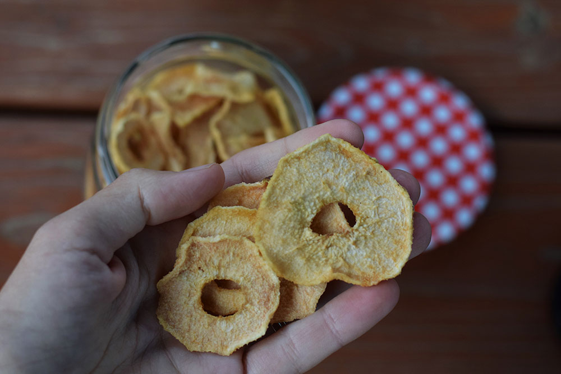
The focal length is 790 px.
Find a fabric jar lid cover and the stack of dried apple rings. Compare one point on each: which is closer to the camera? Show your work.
Fabric jar lid cover: pixel (423, 140), depth ≈ 36.3 cm
Stack of dried apple rings: pixel (285, 246), depth ≈ 27.2 cm
Comparison: 27.2 < 36.3
Closer: stack of dried apple rings
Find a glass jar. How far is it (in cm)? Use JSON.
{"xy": [188, 54], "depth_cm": 34.2}
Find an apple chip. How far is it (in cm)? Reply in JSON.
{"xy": [325, 188], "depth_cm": 27.5}
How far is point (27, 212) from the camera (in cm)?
35.5
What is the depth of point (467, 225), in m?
0.353
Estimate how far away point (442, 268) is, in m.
0.359
